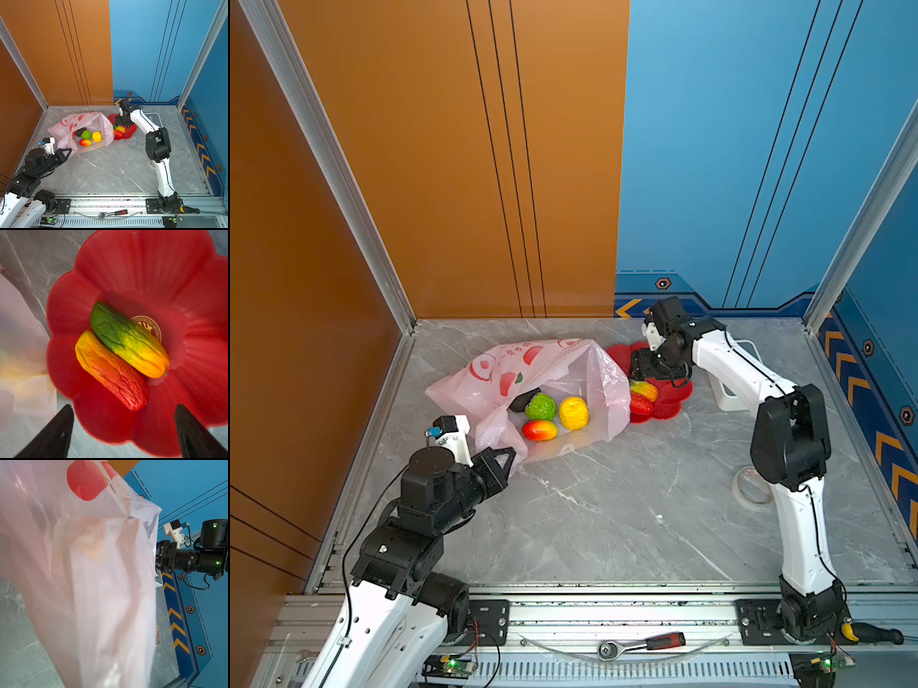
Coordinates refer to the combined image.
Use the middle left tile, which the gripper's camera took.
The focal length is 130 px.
Prompt: Along the tool's up/down axis, how far is the red dish at (218, 312) from the gripper's pointing line?
Response: 4.2 centimeters up.

Prompt: How far do I shift left or right to line up with the red dish at (218, 312)?
Response: 10.3 centimeters to the right.

Prompt: In this picture, how far from the camera is the red dish at (218, 312)?
Response: Roughly 14.7 centimeters.

